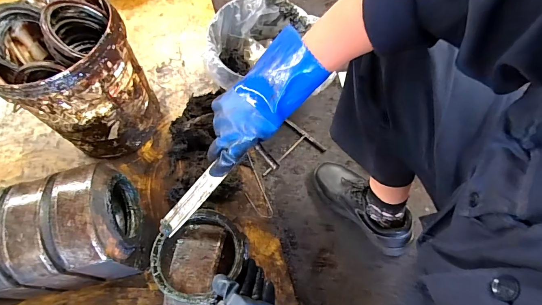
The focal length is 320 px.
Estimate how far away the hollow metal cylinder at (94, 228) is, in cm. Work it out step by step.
Opposite edges: (101, 162), (101, 279)
Real size ≈ 25.9 cm
Size in the image = 279 - 162 = 117 px
Distance = focal length * real size / size in the image = 320 * 25.9 / 117 = 70.8 cm
